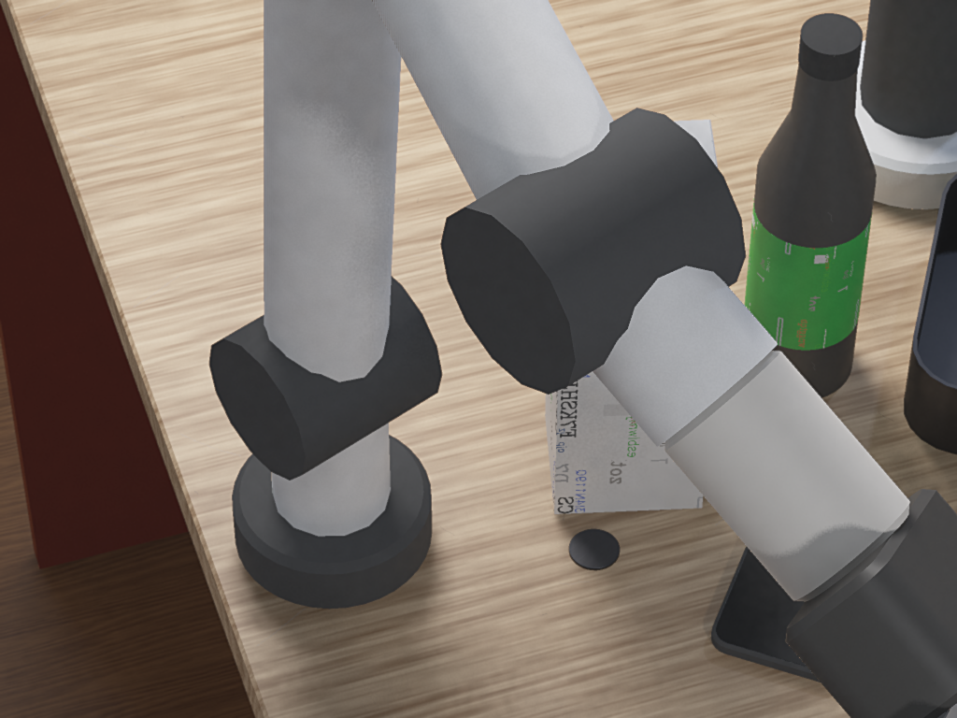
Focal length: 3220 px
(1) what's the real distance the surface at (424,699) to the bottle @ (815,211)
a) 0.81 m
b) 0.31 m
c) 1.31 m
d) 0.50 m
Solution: b) 0.31 m
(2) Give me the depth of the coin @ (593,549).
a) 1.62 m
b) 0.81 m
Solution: a) 1.62 m
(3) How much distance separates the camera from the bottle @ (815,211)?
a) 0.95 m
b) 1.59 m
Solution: b) 1.59 m
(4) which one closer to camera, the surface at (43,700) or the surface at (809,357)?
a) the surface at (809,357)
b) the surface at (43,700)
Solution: a) the surface at (809,357)
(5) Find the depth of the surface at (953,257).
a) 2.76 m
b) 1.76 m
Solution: b) 1.76 m
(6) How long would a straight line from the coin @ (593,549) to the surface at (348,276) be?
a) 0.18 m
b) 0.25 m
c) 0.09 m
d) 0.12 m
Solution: b) 0.25 m
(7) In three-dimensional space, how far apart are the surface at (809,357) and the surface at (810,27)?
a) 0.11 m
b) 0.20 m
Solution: b) 0.20 m
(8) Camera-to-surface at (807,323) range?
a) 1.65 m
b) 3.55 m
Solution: a) 1.65 m
